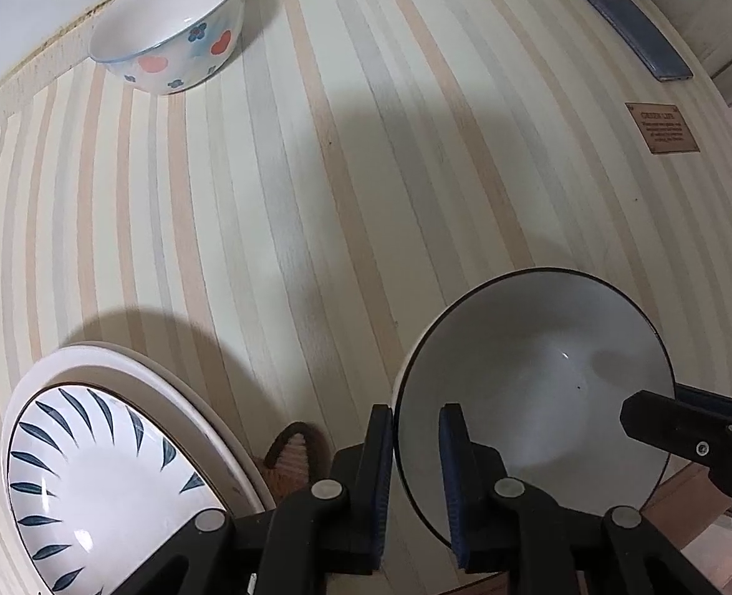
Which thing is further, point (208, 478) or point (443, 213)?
point (443, 213)

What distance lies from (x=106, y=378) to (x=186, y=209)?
10.9cm

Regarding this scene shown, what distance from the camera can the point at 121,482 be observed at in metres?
0.17

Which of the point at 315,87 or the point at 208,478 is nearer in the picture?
the point at 208,478

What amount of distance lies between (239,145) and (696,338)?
0.34m

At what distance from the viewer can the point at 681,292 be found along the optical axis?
0.20 meters

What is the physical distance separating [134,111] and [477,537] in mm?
313

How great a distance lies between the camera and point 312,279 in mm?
203

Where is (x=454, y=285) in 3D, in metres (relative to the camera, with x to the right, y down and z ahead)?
(0.048, -0.006, 0.203)

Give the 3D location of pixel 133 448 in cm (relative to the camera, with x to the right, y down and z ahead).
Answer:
(-12.6, 7.7, 16.4)

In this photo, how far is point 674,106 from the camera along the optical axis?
0.746 ft

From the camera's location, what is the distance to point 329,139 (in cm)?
21.6

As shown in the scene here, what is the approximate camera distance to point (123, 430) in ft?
0.53

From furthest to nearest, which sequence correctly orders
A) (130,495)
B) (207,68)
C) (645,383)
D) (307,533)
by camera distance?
1. (207,68)
2. (130,495)
3. (645,383)
4. (307,533)

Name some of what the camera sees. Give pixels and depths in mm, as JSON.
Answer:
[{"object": "brown label", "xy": [668, 128], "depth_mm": 223}, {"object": "blue phone", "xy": [627, 22], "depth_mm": 237}, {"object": "table", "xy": [346, 172], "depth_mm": 213}]

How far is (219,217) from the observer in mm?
209

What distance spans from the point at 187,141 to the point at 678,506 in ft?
1.39

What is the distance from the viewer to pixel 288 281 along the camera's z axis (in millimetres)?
203
